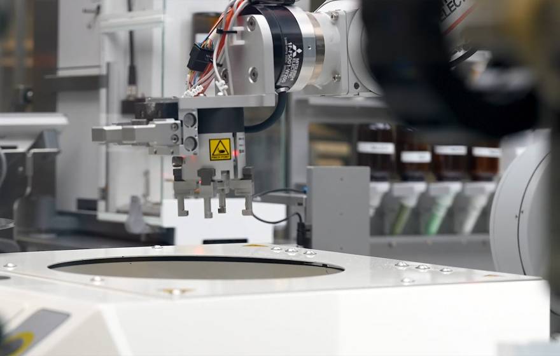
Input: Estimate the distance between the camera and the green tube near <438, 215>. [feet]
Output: Roughly 7.3 feet
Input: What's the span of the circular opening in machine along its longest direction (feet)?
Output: Roughly 0.9 feet
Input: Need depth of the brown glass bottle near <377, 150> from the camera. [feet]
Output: Roughly 7.0 feet
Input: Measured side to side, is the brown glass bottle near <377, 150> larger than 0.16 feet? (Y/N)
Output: Y
